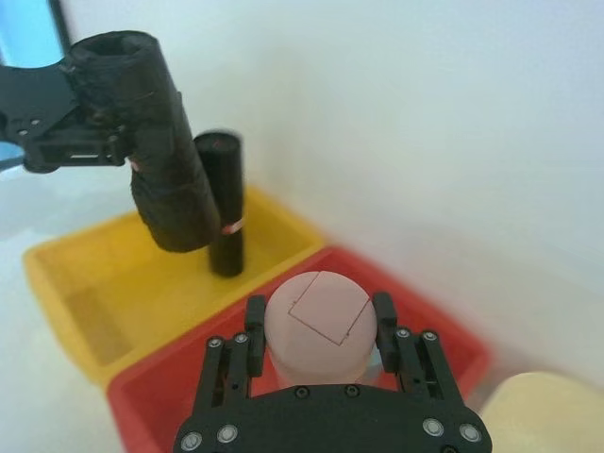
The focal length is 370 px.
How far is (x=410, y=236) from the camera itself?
332mm

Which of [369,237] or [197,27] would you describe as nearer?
[369,237]

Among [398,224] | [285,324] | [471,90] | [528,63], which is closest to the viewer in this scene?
[285,324]

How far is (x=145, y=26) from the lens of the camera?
488 mm

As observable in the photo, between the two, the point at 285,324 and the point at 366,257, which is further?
the point at 366,257

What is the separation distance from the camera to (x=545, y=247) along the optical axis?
25.0cm

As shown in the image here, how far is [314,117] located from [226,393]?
287 millimetres

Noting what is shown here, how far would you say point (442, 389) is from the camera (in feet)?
0.399

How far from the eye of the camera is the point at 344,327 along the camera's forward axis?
0.147 meters

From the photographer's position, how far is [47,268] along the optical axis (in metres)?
0.342

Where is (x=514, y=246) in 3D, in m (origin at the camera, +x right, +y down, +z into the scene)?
(0.152, 0.015, 0.266)

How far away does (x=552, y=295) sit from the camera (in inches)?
10.19

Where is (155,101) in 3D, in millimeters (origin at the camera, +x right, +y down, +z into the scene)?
(-86, -72, 212)

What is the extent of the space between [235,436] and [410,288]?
0.276m

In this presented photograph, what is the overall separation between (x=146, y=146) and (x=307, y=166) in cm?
19.1

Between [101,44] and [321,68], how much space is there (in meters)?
0.179

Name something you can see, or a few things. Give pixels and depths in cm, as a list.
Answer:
- pink-lidded toothpick jar [321, 316]: 15.0 cm

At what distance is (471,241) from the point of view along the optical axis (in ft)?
0.953
